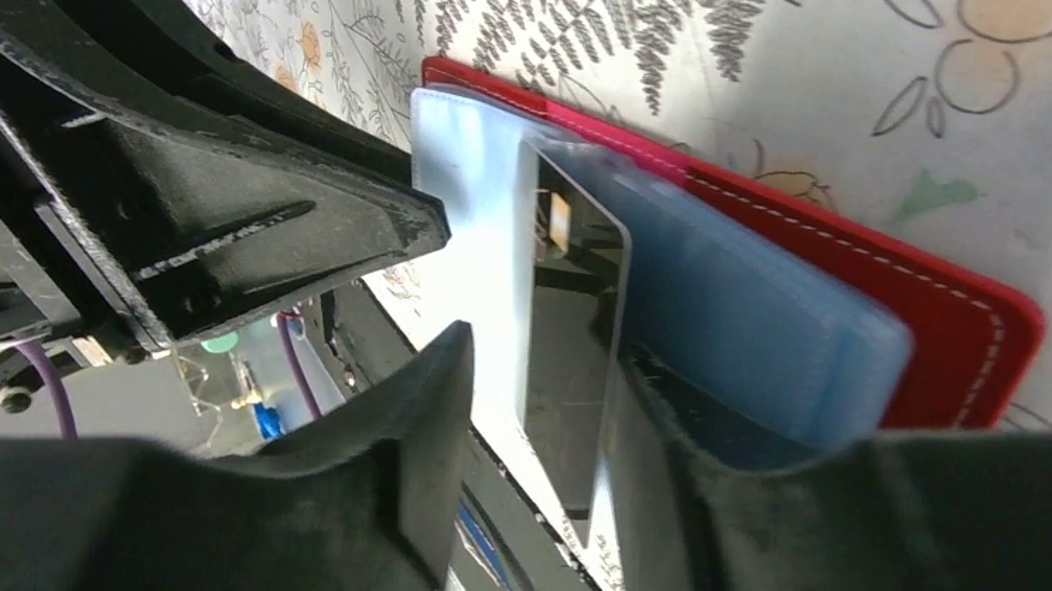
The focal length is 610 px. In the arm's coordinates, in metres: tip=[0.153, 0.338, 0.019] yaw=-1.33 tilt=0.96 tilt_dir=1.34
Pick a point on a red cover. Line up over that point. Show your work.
Red cover: pixel (976, 323)
Spot straight below the gripper: (535, 333)
Error right in the picture ≈ 0.080 m
Error up in the picture ≈ 0.039 m
Picture right, in the arm's axes = (cos(yaw), sin(yaw)) = (cos(-1.33), sin(-1.33)) = (0.238, -0.971)
Picture up, in the arm's axes = (-sin(yaw), cos(yaw)) = (0.971, 0.238)
Move = error right × picture right + error up × picture up = 0.080 × (0.238, -0.971) + 0.039 × (0.971, 0.238) = (0.057, -0.068) m
Goal = tip + move = (0.153, 0.338) + (0.057, -0.068) = (0.210, 0.270) m
Length of the move = √(0.057² + (-0.068)²) = 0.089 m
Lined up before the move (within 0.02 m)? 0.089 ≥ 0.02, so no
